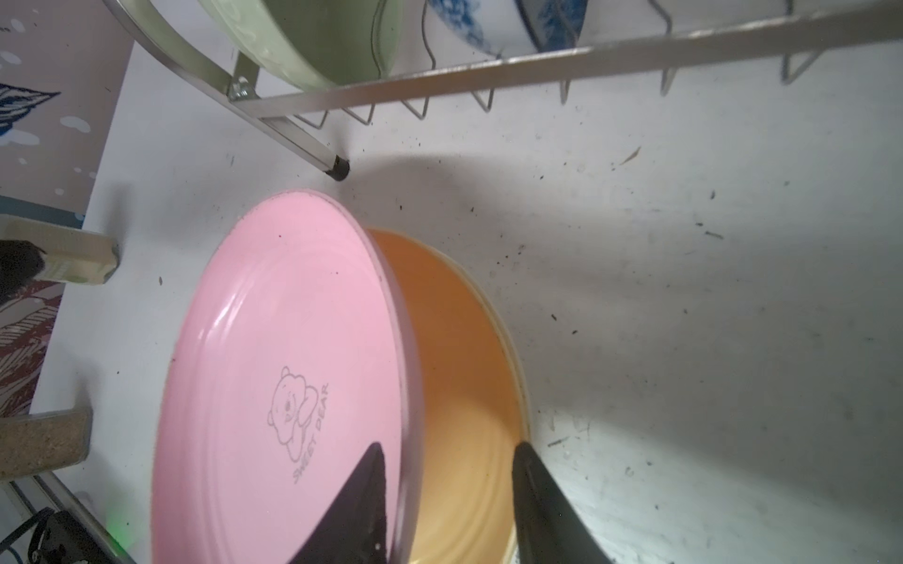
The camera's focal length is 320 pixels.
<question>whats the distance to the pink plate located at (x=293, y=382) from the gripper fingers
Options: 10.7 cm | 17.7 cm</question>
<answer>10.7 cm</answer>
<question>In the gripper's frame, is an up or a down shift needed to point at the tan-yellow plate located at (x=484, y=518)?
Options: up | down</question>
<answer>down</answer>
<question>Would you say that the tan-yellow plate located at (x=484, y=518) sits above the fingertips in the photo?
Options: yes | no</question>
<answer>no</answer>
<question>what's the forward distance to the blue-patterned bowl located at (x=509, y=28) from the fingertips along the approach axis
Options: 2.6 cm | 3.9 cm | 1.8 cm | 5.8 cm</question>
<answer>5.8 cm</answer>
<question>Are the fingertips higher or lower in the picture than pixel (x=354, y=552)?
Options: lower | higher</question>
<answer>higher</answer>
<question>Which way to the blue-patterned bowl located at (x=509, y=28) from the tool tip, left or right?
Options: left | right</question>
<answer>right</answer>
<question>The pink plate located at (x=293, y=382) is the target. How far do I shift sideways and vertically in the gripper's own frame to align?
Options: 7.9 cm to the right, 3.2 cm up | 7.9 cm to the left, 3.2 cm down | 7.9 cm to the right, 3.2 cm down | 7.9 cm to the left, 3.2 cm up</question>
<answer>7.9 cm to the left, 3.2 cm down</answer>
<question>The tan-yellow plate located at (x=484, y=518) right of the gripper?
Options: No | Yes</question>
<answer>Yes</answer>
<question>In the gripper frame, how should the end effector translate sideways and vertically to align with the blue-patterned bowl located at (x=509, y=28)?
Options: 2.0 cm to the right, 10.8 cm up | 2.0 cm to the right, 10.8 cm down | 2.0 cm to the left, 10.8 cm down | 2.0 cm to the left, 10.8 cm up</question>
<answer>2.0 cm to the right, 10.8 cm up</answer>
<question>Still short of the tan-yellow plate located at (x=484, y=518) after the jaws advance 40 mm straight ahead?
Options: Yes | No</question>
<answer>No</answer>
